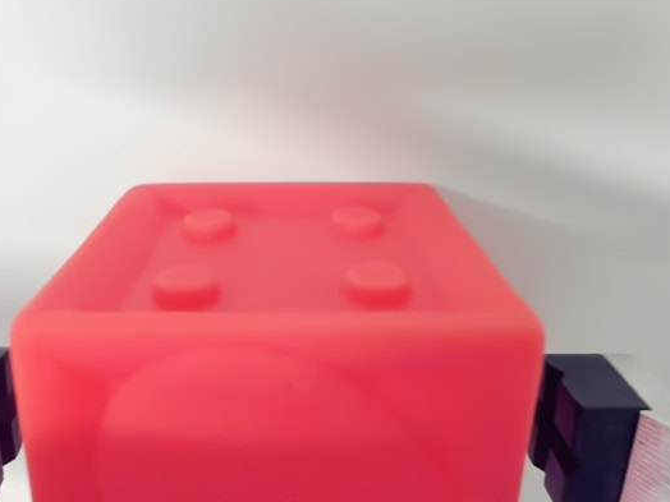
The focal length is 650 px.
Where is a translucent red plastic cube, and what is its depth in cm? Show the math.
Pixel: (243, 342)
Opposite edges: (13, 342), (541, 342)
Apparent size = 541 - 13 = 528 px
True size: about 5.6 cm
Distance from the camera = focal length * true size / apparent size = 650 * 5.6 / 528 = 6.9 cm
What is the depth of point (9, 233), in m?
0.118
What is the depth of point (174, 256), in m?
0.087
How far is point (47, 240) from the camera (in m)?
0.118
